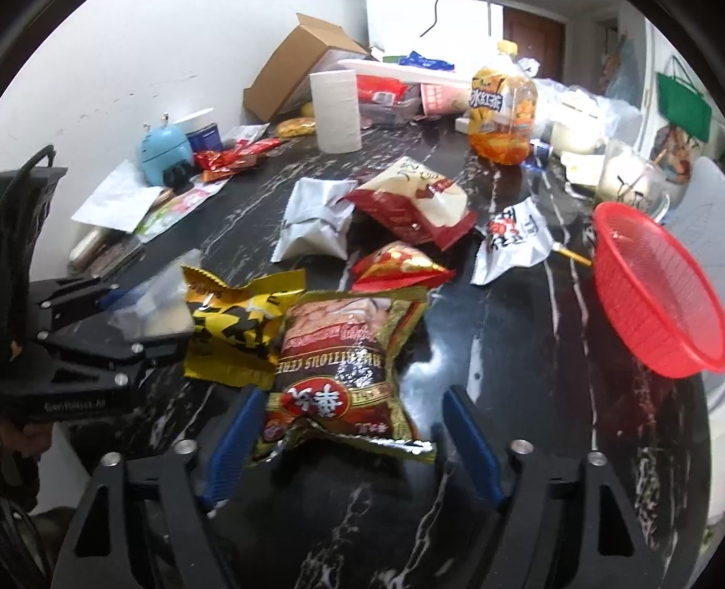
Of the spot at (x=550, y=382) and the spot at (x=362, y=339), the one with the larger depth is the spot at (x=550, y=382).
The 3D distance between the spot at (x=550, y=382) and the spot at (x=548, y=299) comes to 2.7 inches.
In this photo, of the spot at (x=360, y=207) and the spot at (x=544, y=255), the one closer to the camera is the spot at (x=544, y=255).
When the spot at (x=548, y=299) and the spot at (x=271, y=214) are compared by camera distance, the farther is the spot at (x=271, y=214).
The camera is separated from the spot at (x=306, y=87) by 18.9 inches.
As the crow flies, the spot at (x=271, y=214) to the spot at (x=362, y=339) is 8.1 inches.
